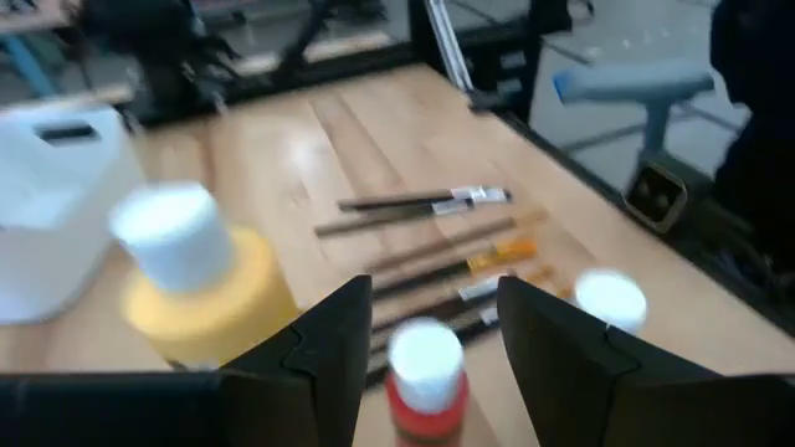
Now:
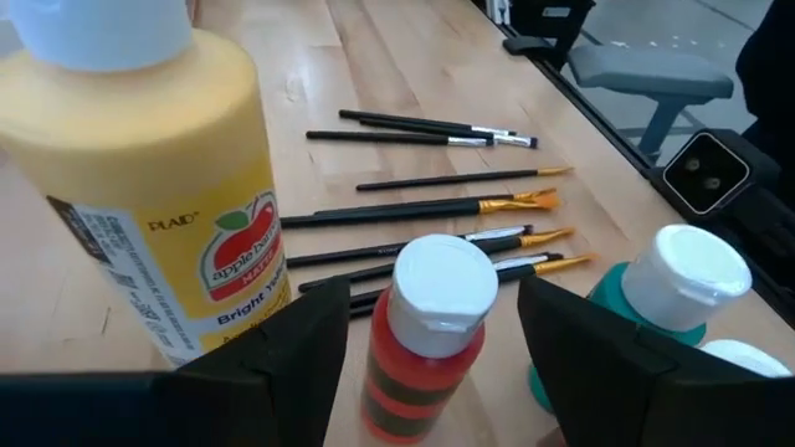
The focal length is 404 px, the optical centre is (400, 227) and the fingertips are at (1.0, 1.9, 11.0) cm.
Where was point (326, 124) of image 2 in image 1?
[329, 218]
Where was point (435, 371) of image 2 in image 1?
[436, 423]
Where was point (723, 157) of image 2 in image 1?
[663, 180]
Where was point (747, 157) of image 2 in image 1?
[684, 177]
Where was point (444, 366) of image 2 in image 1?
[442, 417]
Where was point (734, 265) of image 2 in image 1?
[635, 298]
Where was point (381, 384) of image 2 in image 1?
[405, 438]
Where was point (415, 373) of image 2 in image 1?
[424, 427]
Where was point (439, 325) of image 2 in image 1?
[427, 389]
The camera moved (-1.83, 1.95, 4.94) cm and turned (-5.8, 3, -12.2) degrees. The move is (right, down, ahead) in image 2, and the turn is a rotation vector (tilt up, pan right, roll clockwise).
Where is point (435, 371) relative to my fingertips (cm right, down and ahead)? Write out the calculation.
Same point in image 1: (436, 423)
Lens distortion: small
With the camera's turn undone = (436, 423) rotated by (5.8, -3, 12.2) degrees = (378, 376)
Shift in x = 378 - 435 = -57 px
Pixels from centre = 378 - 400 = -22 px
Depth = (focal length * move right - pixels from centre * move ahead) / shift = (404 * (-1.83) - (-22) * 4.94) / (-57) = (-739.32 - (-108.68)) / (-57) = -630.64 / (-57) = 11.1 cm
Right of the camera = (x - centre x) * depth / focal length = (435 - 400) * 11.1 / 404 = 1.0 cm
Down from the camera = (y - centre y) * depth / focal length = (371 - 227) * 11.1 / 404 = 4.0 cm
From the fingertips = (right, down, depth) - fingertips = (1.0, 4.0, 11.1) - (1.0, 1.9, 11.0) = (0.0, 2.1, 0.1) cm
Between the fingers? no
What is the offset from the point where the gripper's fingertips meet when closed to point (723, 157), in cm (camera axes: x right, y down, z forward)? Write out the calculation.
Same point in image 1: (663, 180)
Lens distortion: small
With the camera's turn undone = (663, 180) rotated by (5.8, -3, 12.2) degrees = (644, 194)
Shift in x = 644 - 723 = -79 px
Pixels from centre = 644 - 400 = 244 px
Depth = (focal length * move right - pixels from centre * move ahead) / shift = (404 * (-1.83) - 244 * 4.94) / (-79) = (-739.32 - 1205.36) / (-79) = -1944.68 / (-79) = 24.6 cm
Right of the camera ≈ 20.0 cm
Down from the camera ≈ -4.4 cm
From the fingertips = (right, down, depth) - fingertips = (20.0, -4.4, 24.6) - (1.0, 1.9, 11.0) = (19.0, -6.3, 13.6) cm
Between the fingers? no
